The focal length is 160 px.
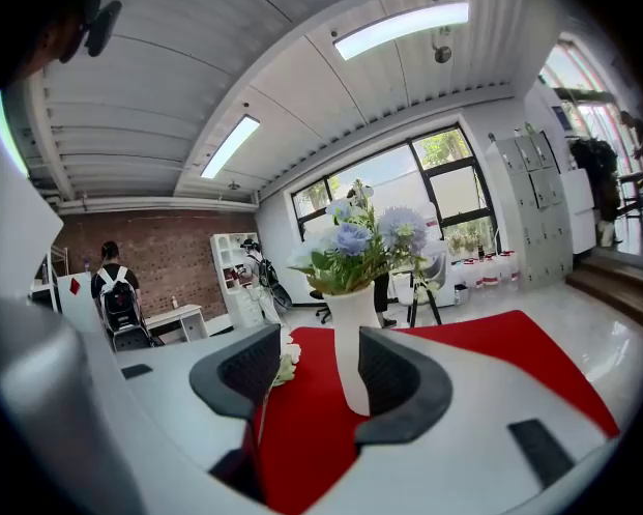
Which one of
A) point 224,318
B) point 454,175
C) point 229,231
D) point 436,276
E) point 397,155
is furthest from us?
point 229,231

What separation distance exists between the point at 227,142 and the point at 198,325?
2815mm

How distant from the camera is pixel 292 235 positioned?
3.316 m

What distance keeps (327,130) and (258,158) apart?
1.249 m

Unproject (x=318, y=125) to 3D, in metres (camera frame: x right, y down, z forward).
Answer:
(-0.043, -1.940, 1.892)

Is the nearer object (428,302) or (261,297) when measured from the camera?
(428,302)

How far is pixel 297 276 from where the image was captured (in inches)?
133.53

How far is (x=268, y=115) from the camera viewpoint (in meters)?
1.484

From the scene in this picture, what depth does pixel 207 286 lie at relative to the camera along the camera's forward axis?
103.45 inches

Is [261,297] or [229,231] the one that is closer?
[261,297]

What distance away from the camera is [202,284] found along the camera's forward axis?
2556 mm

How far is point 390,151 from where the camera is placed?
7.623 ft

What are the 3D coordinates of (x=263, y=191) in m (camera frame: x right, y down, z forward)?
(-1.398, -1.592, 3.464)

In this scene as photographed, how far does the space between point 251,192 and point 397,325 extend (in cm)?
396.1

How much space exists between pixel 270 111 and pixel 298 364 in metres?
2.399

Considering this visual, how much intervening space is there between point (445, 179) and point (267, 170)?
3211 millimetres

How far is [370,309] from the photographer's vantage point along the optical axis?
8.15 inches

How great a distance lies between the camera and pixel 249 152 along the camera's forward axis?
82.03 inches

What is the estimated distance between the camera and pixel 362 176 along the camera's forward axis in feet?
8.817

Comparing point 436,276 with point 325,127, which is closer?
point 436,276

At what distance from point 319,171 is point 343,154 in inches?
22.05

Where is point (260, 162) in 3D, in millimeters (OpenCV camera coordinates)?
(-1098, -1706, 2435)

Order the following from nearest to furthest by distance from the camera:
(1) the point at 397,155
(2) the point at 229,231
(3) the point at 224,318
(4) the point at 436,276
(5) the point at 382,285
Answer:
(4) the point at 436,276 < (5) the point at 382,285 < (1) the point at 397,155 < (3) the point at 224,318 < (2) the point at 229,231
